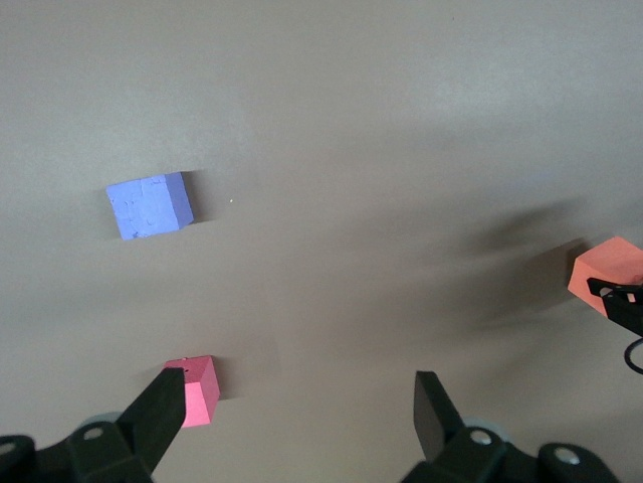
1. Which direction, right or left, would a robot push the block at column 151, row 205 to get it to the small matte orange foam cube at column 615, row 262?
right
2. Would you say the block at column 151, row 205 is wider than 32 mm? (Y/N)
Y
